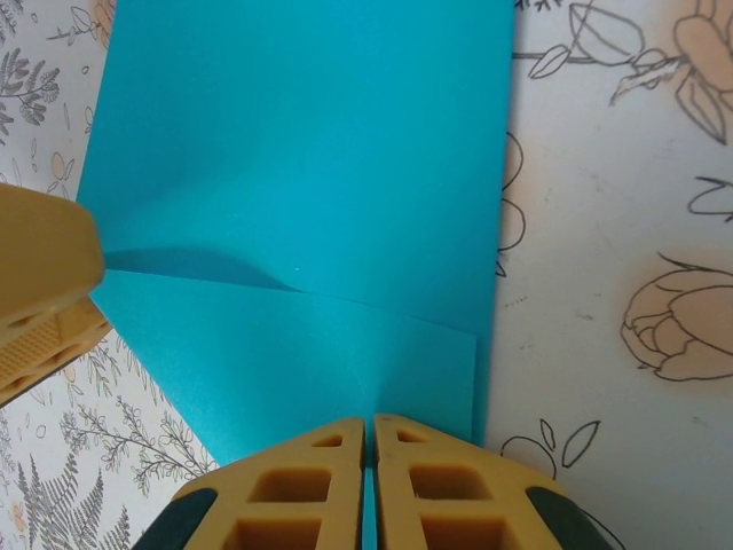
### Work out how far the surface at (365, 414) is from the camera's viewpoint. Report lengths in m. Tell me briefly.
The surface at (365, 414) sits 0.093 m from the camera.

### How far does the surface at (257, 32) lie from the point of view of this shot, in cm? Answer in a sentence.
The distance between the lens and the surface at (257, 32) is 9.5 cm.

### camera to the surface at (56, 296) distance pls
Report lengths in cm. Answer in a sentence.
The surface at (56, 296) has a depth from the camera of 7.4 cm.

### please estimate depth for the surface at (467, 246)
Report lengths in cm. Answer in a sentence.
In this image, the depth of the surface at (467, 246) is roughly 7.8 cm.

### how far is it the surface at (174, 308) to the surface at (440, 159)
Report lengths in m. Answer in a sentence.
As the crow flies, the surface at (174, 308) to the surface at (440, 159) is 0.084 m.

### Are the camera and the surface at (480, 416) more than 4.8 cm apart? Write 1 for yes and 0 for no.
1

